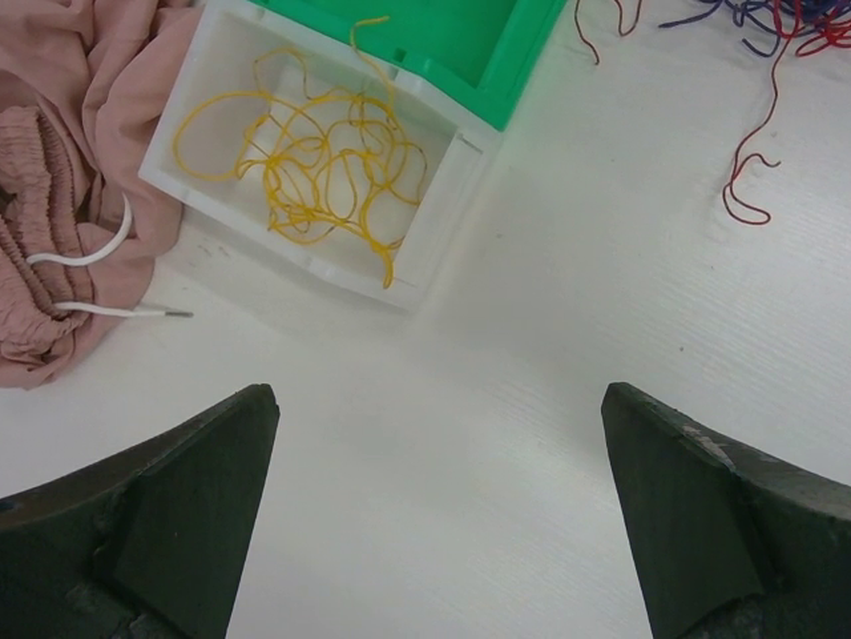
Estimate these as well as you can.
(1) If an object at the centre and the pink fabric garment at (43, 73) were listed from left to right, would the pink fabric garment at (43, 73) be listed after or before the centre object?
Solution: before
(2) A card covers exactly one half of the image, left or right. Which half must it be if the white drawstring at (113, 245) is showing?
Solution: right
